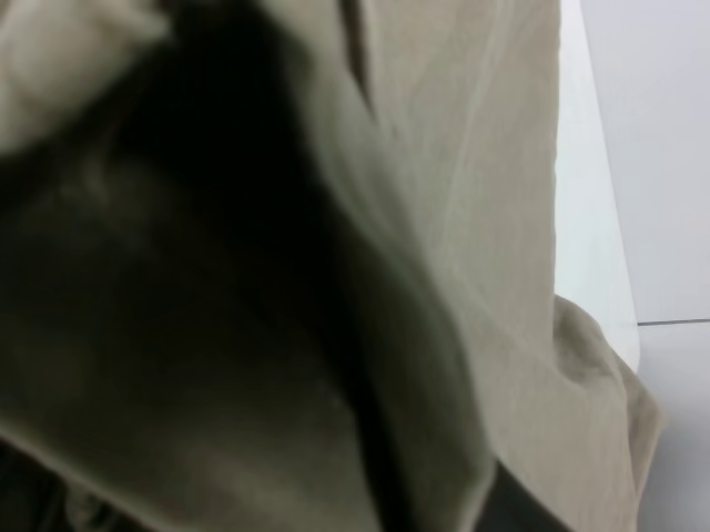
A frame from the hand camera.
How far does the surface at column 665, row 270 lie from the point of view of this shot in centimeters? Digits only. 61.0
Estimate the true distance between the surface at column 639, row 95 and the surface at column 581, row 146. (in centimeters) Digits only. 8.9
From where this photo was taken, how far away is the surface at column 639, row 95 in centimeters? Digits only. 55.7
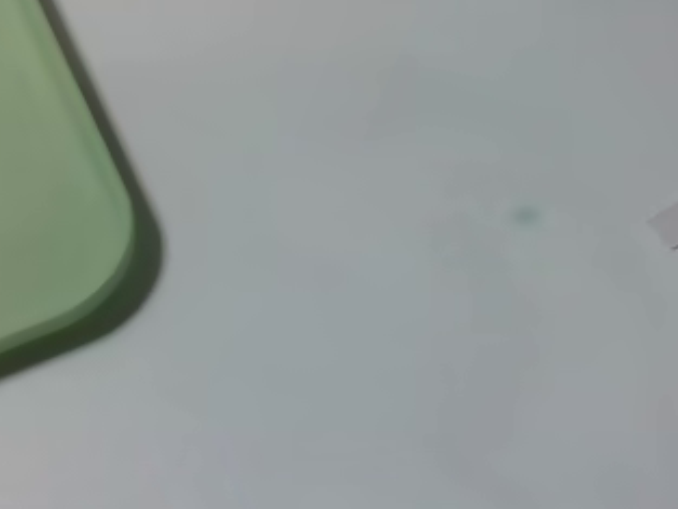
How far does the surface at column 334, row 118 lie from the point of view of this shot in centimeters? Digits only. 43.6
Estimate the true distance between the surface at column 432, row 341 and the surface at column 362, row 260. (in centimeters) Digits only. 3.5
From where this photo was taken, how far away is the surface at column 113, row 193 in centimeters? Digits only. 41.5
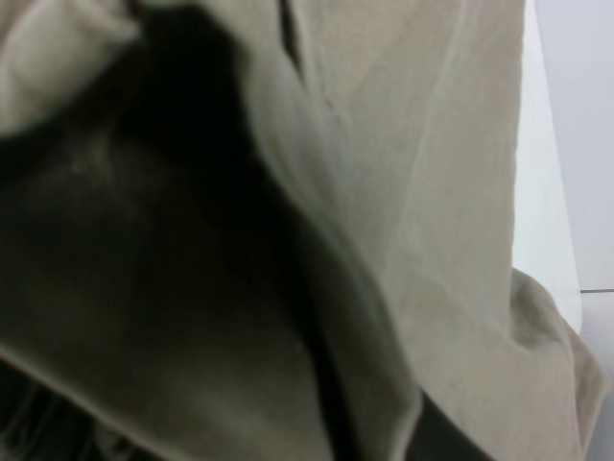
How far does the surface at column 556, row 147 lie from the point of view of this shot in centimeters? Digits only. 57.4
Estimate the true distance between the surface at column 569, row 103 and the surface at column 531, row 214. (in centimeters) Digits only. 15.1
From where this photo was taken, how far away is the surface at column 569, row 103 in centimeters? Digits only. 55.9
